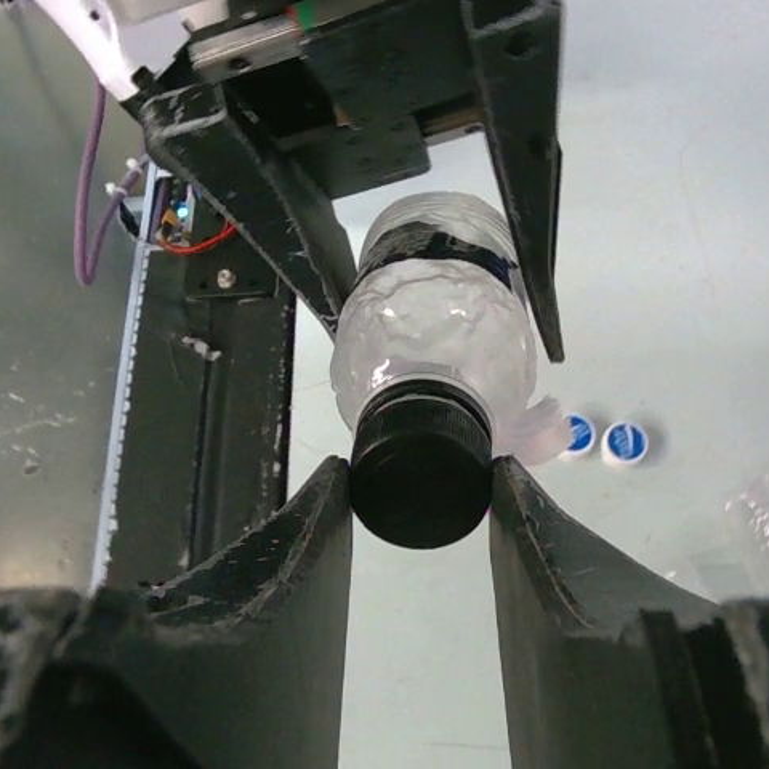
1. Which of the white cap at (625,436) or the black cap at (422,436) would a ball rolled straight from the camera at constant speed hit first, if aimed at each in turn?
the black cap
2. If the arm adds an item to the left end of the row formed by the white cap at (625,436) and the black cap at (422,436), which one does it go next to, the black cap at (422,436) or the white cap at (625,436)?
the black cap
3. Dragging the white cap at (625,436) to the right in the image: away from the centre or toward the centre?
away from the centre
